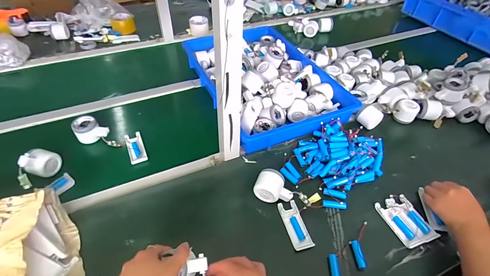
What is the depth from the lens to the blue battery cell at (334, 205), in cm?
58.6
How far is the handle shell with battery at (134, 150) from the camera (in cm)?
69.2
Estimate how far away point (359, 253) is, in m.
0.504
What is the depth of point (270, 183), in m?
0.558
